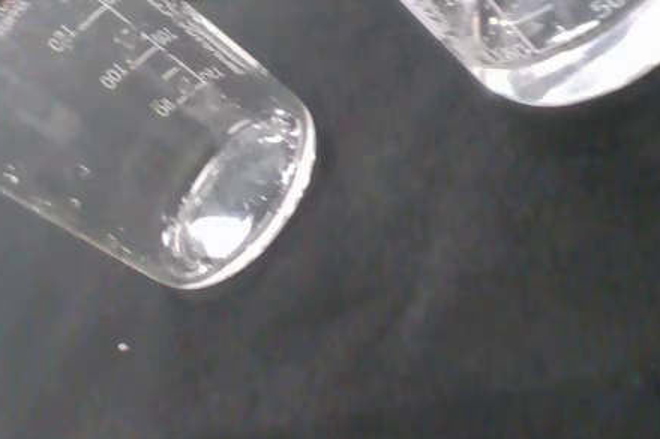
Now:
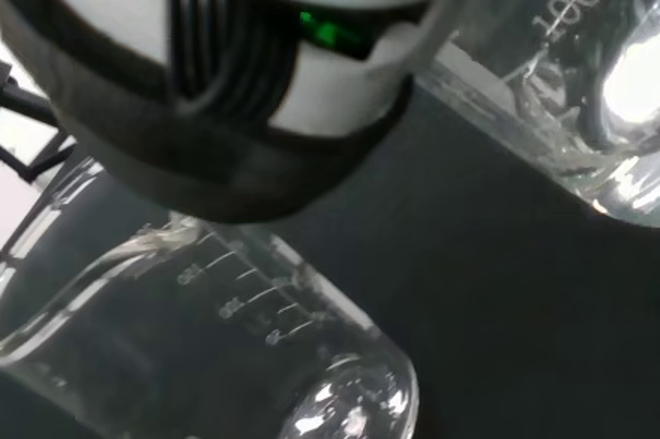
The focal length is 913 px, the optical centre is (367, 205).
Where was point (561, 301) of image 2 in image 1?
hidden
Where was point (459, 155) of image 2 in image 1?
out of view
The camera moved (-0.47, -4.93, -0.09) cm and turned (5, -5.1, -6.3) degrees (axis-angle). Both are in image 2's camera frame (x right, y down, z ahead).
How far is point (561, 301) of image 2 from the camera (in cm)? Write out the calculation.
Same point in image 1: hidden, so can't triangulate
Estimated depth ~ 23.3 cm
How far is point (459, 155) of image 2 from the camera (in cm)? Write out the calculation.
Same point in image 1: out of view, so can't triangulate
Estimated depth ~ 31.0 cm
